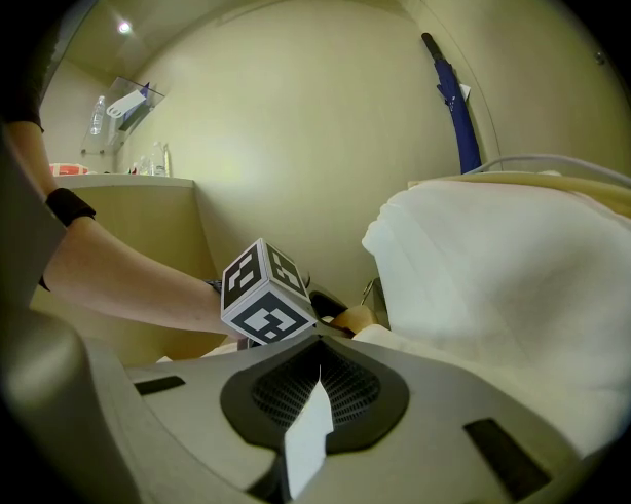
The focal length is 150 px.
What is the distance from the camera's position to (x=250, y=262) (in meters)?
0.170

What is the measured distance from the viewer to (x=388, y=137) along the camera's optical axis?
0.329 metres

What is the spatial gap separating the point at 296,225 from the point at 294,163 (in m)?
0.165

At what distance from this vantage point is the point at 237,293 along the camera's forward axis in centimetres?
14.7

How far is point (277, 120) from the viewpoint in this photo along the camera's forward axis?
1.161 feet

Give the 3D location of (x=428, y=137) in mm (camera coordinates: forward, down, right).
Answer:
(309, -316, 300)

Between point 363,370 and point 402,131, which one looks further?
point 402,131

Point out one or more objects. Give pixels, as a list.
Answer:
- blue umbrella [459,113]
- forearm [126,277]
- counter [115,182]
- black wristband [69,205]

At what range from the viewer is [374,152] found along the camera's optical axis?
13.62 inches

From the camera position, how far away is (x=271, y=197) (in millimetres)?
412

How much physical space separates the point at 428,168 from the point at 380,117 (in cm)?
18.6

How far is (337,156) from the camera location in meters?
0.362

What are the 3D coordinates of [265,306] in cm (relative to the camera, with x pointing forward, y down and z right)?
(14.1, 5.1, -4.7)

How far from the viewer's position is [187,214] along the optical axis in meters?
0.412

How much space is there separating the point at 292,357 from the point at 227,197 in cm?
48.6

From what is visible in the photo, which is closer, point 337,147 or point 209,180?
point 337,147

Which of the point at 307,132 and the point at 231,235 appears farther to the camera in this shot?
the point at 231,235

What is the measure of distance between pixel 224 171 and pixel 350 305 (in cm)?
56.6
